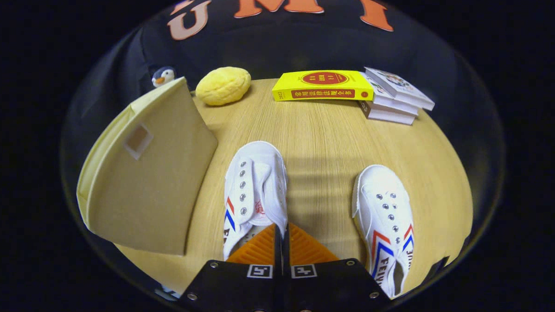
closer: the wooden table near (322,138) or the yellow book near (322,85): The wooden table.
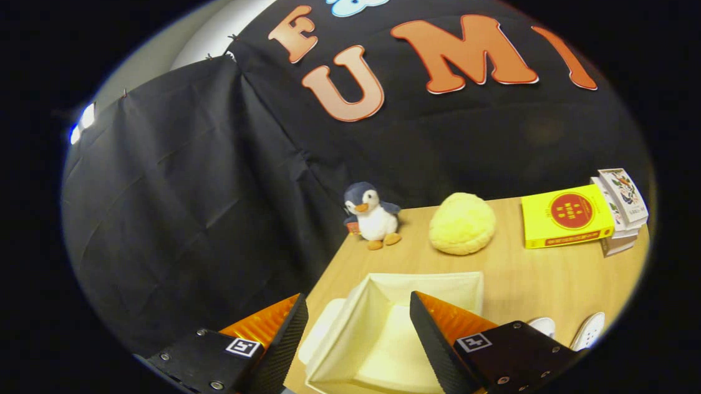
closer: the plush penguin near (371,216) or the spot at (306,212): The plush penguin near (371,216).
